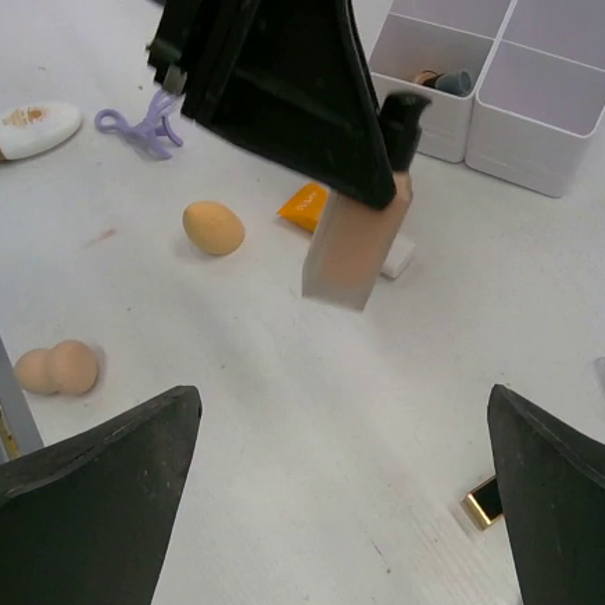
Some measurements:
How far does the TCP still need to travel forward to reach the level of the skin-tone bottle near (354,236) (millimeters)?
100
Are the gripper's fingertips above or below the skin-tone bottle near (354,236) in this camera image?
below
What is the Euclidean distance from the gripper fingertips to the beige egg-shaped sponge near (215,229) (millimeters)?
313
